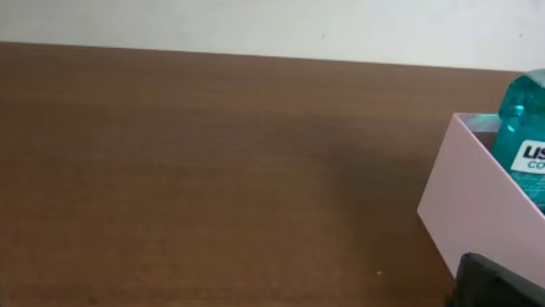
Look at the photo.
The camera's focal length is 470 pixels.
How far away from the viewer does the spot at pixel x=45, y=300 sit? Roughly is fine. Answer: 0.28 m
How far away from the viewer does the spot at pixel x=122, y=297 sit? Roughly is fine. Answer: 0.29 m
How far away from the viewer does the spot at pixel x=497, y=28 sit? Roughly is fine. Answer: 0.63 m
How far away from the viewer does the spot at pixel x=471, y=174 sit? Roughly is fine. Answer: 0.32 m
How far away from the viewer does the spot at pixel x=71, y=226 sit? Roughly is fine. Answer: 0.33 m
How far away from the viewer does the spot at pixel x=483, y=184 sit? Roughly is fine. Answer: 0.31 m
